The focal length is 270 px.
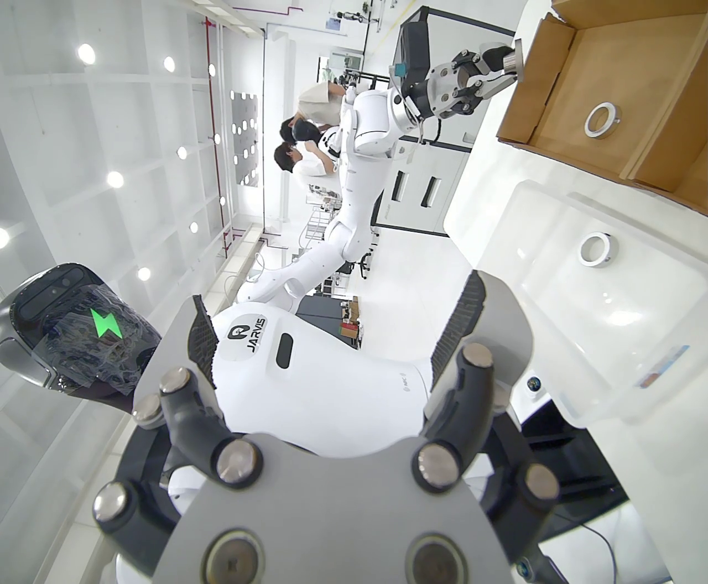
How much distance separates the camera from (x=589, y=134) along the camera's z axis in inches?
14.35

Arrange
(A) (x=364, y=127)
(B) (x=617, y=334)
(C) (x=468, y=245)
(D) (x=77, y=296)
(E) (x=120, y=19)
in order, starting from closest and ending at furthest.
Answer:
(B) (x=617, y=334)
(D) (x=77, y=296)
(A) (x=364, y=127)
(C) (x=468, y=245)
(E) (x=120, y=19)

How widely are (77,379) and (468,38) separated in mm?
1274

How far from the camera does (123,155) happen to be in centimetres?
360.5

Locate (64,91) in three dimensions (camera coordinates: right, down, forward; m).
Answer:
(-3.029, -2.146, 2.690)

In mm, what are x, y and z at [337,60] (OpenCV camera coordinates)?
(-14, -4341, 4967)

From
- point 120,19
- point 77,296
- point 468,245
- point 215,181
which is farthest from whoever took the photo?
point 215,181

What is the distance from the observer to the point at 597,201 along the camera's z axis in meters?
0.364

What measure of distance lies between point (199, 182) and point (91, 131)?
220.6 centimetres

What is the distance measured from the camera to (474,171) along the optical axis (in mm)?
724

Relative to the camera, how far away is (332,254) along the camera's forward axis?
637 millimetres

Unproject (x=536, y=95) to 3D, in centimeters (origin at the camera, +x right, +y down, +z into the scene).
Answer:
(37.7, -35.7, 46.6)

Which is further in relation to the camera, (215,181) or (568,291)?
(215,181)

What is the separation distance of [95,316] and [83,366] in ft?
0.239

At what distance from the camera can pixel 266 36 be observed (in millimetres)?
5007

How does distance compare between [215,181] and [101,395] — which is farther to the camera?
[215,181]

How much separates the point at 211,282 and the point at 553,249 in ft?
21.343

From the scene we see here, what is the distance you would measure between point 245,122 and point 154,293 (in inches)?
160.18

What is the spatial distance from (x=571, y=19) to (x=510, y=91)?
202mm

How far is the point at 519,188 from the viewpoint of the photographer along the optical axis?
0.406 m

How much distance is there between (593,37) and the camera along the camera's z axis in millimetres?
369

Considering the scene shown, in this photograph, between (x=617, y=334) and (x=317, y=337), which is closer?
(x=617, y=334)

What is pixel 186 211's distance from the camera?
505.9 cm
